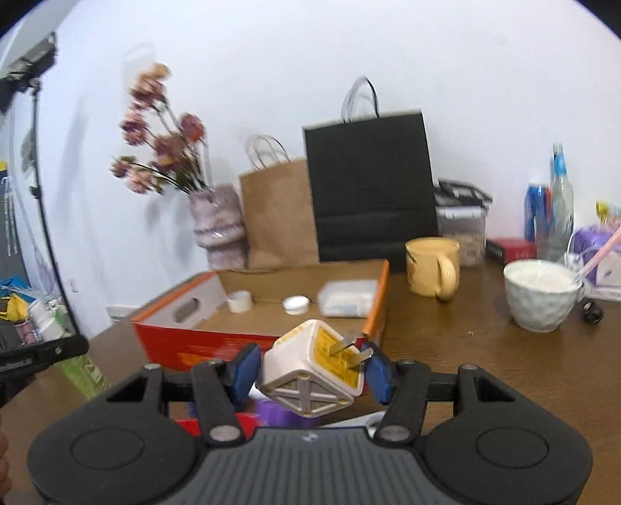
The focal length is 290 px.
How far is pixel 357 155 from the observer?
0.535 m

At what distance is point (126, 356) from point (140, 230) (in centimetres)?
70.2

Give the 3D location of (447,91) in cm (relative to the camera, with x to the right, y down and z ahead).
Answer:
(31.0, -43.1, 50.3)

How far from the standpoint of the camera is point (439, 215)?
0.523m

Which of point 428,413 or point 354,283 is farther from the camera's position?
point 354,283

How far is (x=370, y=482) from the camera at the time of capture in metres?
0.042

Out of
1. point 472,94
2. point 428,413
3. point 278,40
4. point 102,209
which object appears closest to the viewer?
point 428,413

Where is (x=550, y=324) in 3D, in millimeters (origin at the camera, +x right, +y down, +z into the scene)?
(299, 56, 268)

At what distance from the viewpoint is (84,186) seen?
982 millimetres

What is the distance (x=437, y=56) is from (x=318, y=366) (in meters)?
0.721

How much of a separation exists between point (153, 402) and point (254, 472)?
0.039 meters

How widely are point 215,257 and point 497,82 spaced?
841mm

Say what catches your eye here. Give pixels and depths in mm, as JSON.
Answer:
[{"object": "tilted plug adapter", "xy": [314, 375], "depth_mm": 109}]

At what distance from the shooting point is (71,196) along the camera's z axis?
1.039m

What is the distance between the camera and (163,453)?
0.045 meters

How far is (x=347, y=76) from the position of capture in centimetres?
56.1

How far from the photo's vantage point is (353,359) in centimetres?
12.4
